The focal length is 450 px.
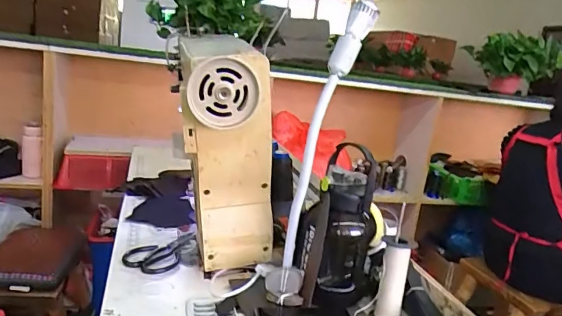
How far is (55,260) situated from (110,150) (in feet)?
1.679

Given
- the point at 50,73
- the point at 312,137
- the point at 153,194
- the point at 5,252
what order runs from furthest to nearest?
the point at 50,73 → the point at 5,252 → the point at 153,194 → the point at 312,137

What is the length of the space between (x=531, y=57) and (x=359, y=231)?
2.150m

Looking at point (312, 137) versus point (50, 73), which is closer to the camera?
point (312, 137)

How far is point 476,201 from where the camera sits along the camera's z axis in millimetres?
2324

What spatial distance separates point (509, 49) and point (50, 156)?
2.329 metres

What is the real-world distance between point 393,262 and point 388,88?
5.150 ft

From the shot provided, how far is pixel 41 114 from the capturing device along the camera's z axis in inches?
71.24

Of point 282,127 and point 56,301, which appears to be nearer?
point 56,301

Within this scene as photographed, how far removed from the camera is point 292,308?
0.746 meters

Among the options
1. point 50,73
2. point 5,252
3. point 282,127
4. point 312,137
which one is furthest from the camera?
point 282,127

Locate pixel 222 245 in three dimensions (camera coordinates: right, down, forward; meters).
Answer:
(-0.109, 0.164, 0.835)

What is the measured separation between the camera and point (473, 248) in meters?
2.469

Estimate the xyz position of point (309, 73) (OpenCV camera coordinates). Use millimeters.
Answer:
(127, -379, 1981)

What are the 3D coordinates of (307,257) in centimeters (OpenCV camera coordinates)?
(4.6, 17.4, 78.1)

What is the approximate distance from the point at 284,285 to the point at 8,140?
1.688m

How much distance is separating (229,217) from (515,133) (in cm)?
136.8

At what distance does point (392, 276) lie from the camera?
0.739m

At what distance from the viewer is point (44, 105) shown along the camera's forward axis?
74.18 inches

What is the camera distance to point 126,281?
79.6 centimetres

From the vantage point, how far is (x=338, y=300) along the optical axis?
0.762m

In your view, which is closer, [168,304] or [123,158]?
[168,304]

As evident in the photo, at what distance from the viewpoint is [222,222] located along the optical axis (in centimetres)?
82.7
